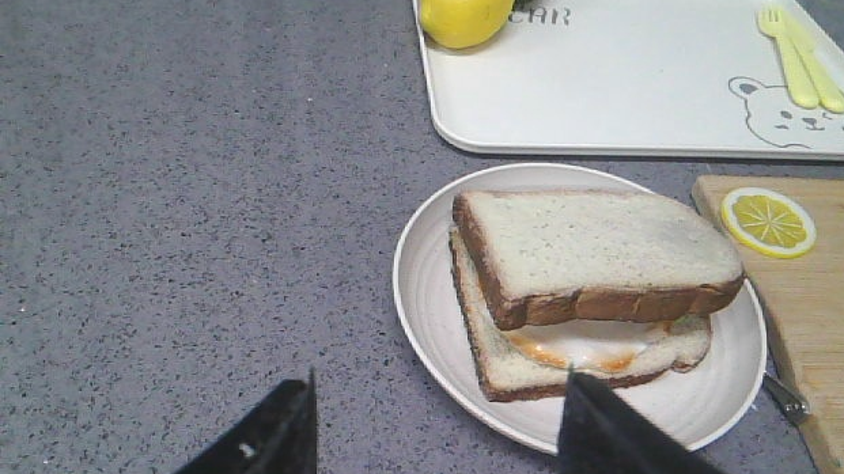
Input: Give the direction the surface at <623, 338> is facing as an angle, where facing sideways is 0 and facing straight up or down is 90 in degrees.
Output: Roughly 75°.
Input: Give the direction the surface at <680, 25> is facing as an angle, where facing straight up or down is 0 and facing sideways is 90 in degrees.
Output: Roughly 1°.
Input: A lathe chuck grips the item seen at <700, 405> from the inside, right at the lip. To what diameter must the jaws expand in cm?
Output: Roughly 19 cm.
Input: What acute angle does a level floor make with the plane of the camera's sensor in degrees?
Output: Roughly 44°.
